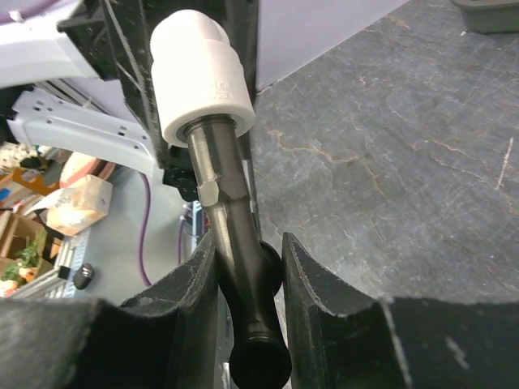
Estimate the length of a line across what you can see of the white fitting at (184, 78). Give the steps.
Physical span ≈ 3.7 cm
Endpoints: (153, 85), (242, 66)
Span in the image = √((242 − 153)² + (85 − 66)²) = 91 px
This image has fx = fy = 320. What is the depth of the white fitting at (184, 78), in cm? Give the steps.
Depth = focal length × physical span / span in the image = 320 × 3.7 / 91 = 13.0 cm
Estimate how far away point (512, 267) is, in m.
0.294
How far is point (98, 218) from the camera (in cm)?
77.2
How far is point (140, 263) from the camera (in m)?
0.599
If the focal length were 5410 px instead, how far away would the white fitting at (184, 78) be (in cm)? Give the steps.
Depth = focal length × physical span / span in the image = 5410 × 3.7 / 91 = 220.0 cm
